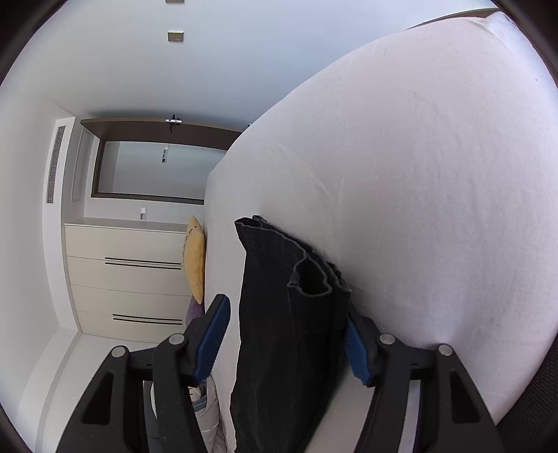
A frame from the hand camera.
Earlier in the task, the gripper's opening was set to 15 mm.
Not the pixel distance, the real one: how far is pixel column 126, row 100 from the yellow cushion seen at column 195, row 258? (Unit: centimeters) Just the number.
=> 190
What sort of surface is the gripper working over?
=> It is working over a soft surface covered in white cloth, which looks like a bed.
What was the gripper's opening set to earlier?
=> It was set to 15 mm.
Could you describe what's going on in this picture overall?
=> A gripper with blue-tipped fingers reaches toward a length of black fabric lying on a wide white cloth. In the background there are pale drawers, a yellow cushion and white walls, and the whole view is tilted and curved by a wide-angle lens.
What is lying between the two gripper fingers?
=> A piece of black fabric
